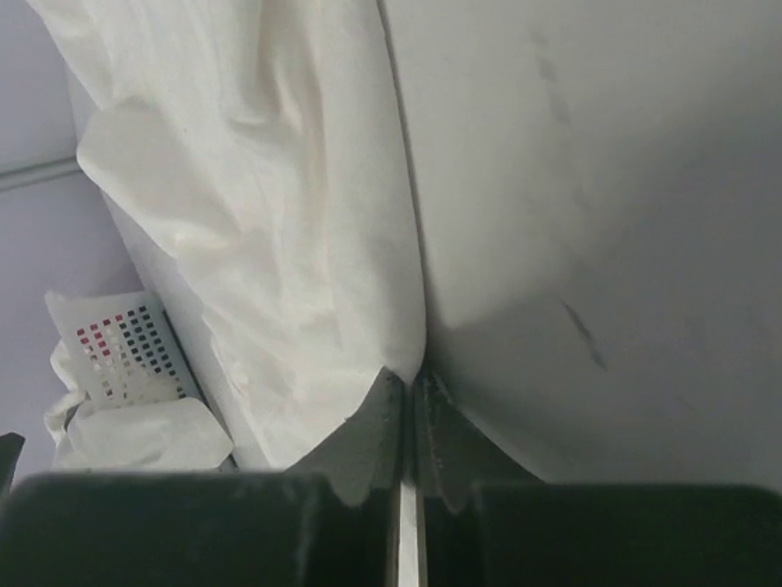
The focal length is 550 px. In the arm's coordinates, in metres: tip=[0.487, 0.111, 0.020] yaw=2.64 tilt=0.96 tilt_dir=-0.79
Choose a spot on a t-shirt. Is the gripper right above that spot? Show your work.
T-shirt: at (275, 179)
Going straight down, the gripper lands at: (414, 374)
Error right in the image ≈ -0.053 m
Error up in the image ≈ 0.041 m
Image right, in the arm's axes = (cos(yaw), sin(yaw)) = (cos(2.64), sin(2.64)) = (-0.877, 0.481)
Image up, in the arm's axes = (-sin(yaw), cos(yaw)) = (-0.481, -0.877)
Move = error right * image right + error up * image up = -0.053 * (-0.877, 0.481) + 0.041 * (-0.481, -0.877) = (0.027, -0.061) m
New position = tip + move = (0.487, 0.111) + (0.027, -0.061) = (0.514, 0.050) m
Length of the move = sqrt(0.027^2 + (-0.061)^2) = 0.067 m
Lined up (within 0.02 m)? 0.067 >= 0.02, so no
